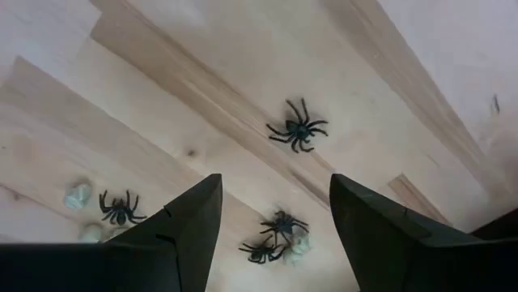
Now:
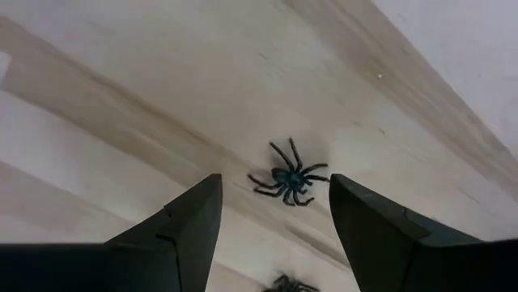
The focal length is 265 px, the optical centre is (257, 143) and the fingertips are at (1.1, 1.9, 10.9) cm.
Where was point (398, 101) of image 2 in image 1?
[385, 77]
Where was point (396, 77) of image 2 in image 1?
[386, 57]
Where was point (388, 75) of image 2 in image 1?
[379, 55]
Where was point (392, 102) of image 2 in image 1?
[380, 77]
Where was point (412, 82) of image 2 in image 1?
[397, 62]
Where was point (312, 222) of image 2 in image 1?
[309, 168]
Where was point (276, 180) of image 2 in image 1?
[288, 129]
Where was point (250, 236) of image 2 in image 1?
[260, 174]
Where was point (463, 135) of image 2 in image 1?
[431, 109]
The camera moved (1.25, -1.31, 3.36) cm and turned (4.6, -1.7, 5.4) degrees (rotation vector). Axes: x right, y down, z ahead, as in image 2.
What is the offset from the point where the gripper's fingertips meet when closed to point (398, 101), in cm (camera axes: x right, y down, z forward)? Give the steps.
In image 1: (385, 77)
Lens distortion: small
Corrected for the turn = (385, 77) rotated by (-4.6, 1.7, -5.4) degrees = (387, 86)
Parallax in y = 86 - 101 = -15 px
Pixels from centre = 86 - 143 = -57 px
Depth = (focal length * move down - pixels from centre * move ahead) / parallax = (265 * (-1.31) - (-57) * 3.36) / (-15) = (-347.15 - (-191.52)) / (-15) = -155.63 / (-15) = 10.4 cm
Right of the camera = (x - centre x) * depth / focal length = (398 - 257) * 10.4 / 265 = 5.5 cm
Down from the camera = (y - centre y) * depth / focal length = (101 - 143) * 10.4 / 265 = -1.6 cm
Offset = (right, down, depth) - fingertips = (5.5, -1.6, 10.4) - (1.1, 1.9, 10.9) = (4.4, -3.5, -0.5) cm
Between the fingers? no
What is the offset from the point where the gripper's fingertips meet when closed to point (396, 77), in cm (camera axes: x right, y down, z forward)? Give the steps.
In image 1: (386, 57)
Lens distortion: small
Corrected for the turn = (386, 57) rotated by (-4.6, 1.7, -5.4) degrees = (385, 67)
Parallax in x = 385 - 396 = -11 px
Pixels from centre = 385 - 257 = 128 px
Depth = (focal length * move right - pixels from centre * move ahead) / parallax = (265 * 1.25 - 128 * 3.36) / (-11) = (331.25 - 430.08) / (-11) = -98.83 / (-11) = 9.0 cm
Right of the camera = (x - centre x) * depth / focal length = (396 - 257) * 9.0 / 265 = 4.7 cm
Down from the camera = (y - centre y) * depth / focal length = (77 - 143) * 9.0 / 265 = -2.2 cm
Offset = (right, down, depth) - fingertips = (4.7, -2.2, 9.0) - (1.1, 1.9, 10.9) = (3.6, -4.1, -1.9) cm
Between the fingers? no
